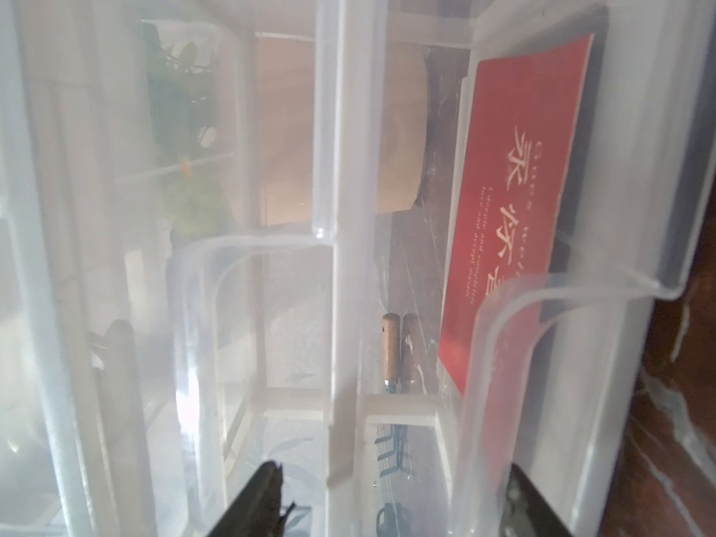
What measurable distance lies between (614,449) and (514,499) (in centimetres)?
5.4

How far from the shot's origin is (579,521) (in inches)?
4.85

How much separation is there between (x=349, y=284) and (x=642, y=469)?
0.090 metres

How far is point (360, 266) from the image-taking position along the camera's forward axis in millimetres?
93

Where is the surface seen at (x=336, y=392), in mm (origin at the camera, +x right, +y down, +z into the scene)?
(-5, 28, 102)

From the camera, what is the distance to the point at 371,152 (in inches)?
3.43

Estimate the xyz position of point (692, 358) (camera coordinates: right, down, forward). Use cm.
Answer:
(7.6, 1.9, 8.7)

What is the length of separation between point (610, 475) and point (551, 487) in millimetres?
26

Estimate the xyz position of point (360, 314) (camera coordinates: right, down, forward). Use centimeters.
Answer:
(0.1, 1.0, 9.7)

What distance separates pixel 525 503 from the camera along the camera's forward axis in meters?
0.079

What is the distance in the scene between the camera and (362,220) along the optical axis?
0.297ft

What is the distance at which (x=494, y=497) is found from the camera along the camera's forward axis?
95 millimetres

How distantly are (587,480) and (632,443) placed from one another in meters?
0.020

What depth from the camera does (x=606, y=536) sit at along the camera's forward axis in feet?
0.390

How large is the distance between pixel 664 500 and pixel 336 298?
9.2 centimetres

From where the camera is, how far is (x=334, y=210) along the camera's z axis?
89 millimetres

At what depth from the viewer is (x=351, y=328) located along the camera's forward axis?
97 millimetres
